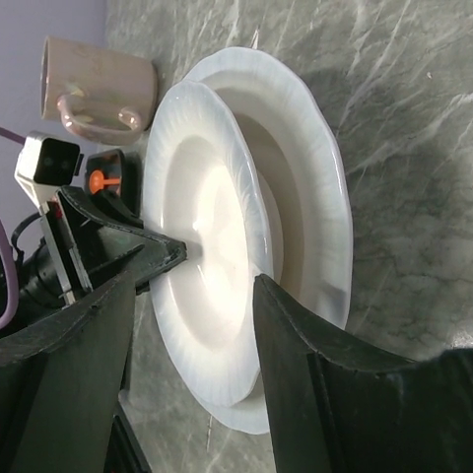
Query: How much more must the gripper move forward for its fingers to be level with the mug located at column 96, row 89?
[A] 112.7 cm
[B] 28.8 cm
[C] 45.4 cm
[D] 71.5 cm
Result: [B] 28.8 cm
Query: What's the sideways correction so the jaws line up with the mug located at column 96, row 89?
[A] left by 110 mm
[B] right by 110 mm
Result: [A] left by 110 mm
